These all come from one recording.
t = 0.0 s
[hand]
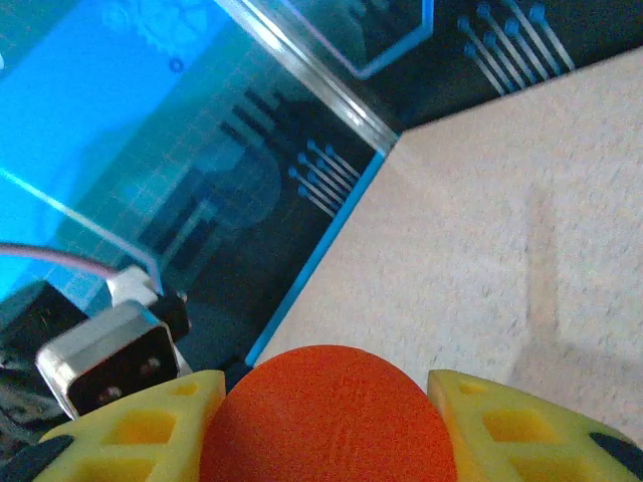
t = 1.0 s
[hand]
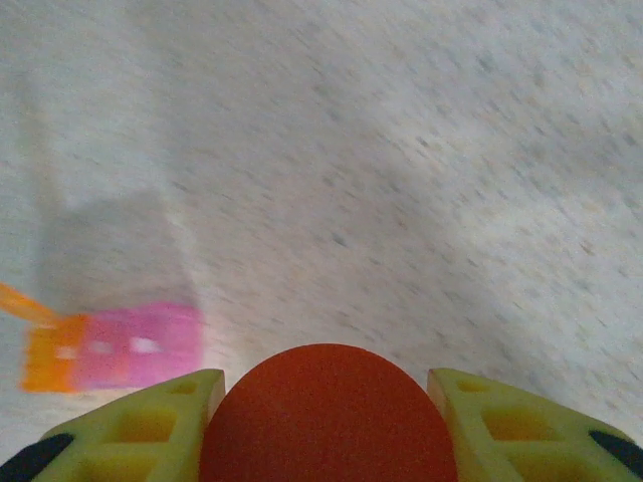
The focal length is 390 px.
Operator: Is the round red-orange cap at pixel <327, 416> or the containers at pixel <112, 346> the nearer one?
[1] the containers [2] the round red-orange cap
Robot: 2
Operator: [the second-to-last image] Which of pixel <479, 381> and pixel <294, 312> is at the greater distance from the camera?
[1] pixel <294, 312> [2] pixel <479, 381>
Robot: 1
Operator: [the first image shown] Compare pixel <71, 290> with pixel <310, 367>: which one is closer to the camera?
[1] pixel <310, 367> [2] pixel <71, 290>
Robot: 1
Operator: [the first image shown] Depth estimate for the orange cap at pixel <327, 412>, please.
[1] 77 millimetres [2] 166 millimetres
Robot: 1
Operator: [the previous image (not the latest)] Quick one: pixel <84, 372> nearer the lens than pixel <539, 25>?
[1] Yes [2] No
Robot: 1
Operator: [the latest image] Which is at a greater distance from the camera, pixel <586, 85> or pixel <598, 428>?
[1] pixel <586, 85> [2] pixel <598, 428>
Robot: 1
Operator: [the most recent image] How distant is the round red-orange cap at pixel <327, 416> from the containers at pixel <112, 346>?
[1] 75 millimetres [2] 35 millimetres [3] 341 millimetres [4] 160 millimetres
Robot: 4
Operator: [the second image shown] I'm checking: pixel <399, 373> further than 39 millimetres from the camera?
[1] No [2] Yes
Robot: 2
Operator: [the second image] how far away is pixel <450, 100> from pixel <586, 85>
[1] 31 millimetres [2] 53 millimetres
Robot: 2
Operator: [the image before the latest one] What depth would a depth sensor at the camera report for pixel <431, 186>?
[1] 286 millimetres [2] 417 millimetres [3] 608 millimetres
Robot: 3
